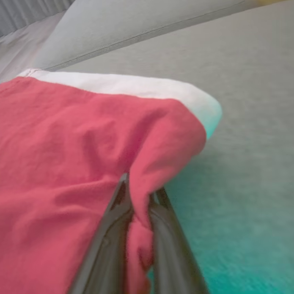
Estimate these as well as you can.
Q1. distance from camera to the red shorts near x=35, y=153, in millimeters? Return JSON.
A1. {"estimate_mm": 101}

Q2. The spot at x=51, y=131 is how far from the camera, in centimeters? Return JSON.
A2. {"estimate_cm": 10.6}

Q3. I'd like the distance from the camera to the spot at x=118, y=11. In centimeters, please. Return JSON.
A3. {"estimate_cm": 51.8}

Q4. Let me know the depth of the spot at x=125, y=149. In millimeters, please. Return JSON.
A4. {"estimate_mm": 96}

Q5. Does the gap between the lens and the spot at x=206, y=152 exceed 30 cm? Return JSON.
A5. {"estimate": false}

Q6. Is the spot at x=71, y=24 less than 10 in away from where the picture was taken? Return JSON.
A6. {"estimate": false}

